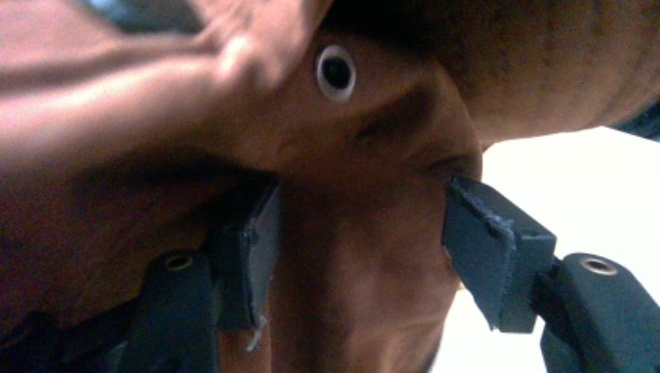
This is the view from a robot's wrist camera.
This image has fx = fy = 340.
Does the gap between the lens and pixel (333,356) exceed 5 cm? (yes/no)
yes
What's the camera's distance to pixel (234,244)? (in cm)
7.0 cm
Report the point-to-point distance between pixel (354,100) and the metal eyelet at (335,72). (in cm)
0.9 cm
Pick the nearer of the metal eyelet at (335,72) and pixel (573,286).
pixel (573,286)
